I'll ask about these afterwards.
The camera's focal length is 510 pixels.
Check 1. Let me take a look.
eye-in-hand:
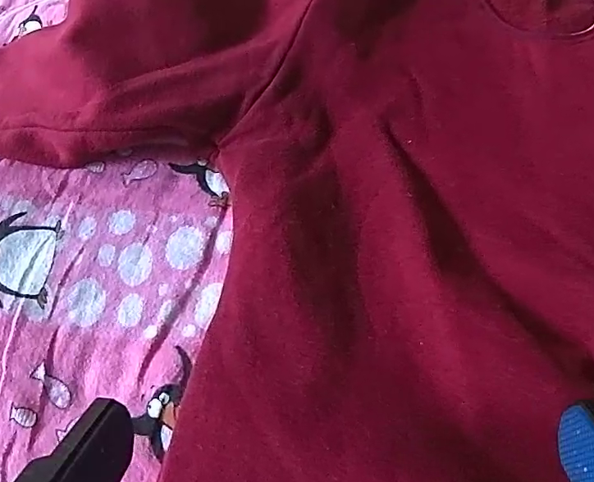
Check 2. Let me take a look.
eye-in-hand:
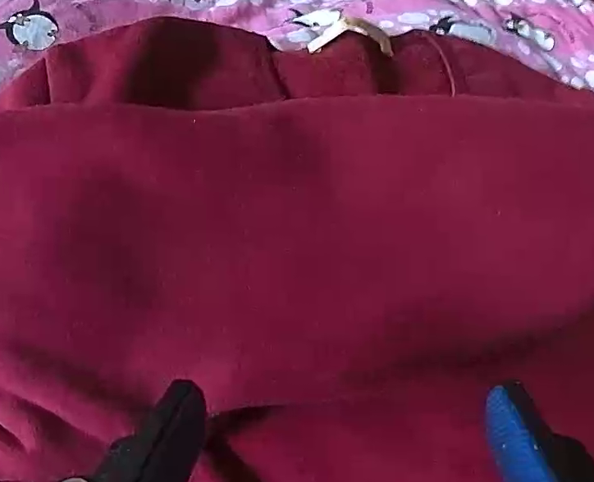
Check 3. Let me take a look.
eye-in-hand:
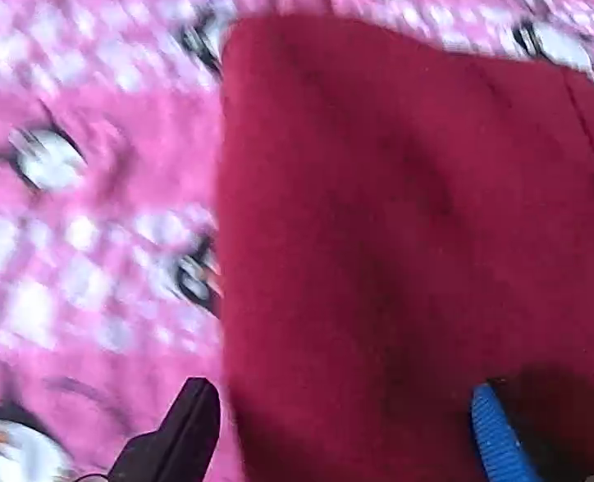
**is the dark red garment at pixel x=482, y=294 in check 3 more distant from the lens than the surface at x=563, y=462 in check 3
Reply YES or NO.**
YES.

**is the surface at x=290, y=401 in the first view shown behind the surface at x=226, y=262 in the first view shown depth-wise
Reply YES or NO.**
NO.

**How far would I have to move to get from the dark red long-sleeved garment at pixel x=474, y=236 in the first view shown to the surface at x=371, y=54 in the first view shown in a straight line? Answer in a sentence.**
I'd say 12.5 cm.

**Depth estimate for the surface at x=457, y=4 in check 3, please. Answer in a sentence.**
It's 27.1 cm away.

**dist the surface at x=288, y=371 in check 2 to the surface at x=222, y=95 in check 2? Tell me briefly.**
About 12.5 cm.

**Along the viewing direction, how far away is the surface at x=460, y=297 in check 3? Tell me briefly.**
13.2 cm or so.

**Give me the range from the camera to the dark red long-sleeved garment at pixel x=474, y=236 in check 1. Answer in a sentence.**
Its depth is about 21.2 cm.

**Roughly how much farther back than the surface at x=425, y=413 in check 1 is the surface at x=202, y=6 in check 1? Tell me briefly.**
10.9 cm.

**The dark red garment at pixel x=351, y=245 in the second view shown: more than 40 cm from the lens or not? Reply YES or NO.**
NO.

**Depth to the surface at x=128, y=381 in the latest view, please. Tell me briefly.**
Approximately 16.4 cm.

